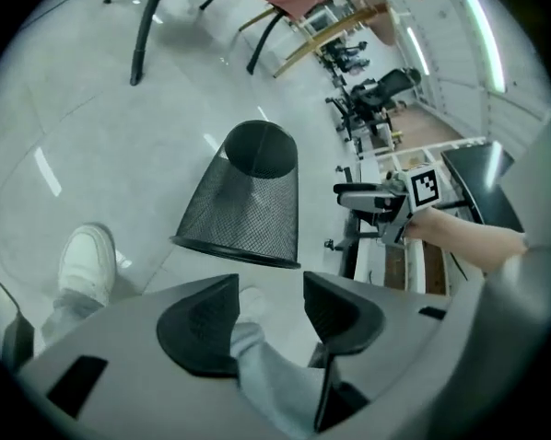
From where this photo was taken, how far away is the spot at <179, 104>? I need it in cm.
about 24.7 centimetres
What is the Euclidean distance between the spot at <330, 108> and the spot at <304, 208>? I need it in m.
about 1.578 metres
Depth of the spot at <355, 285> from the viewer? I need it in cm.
about 6.5 centimetres
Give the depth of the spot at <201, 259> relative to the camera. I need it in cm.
about 29.9 centimetres
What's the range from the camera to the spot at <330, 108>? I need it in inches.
about 53.0 inches
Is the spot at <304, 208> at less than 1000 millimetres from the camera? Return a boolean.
true
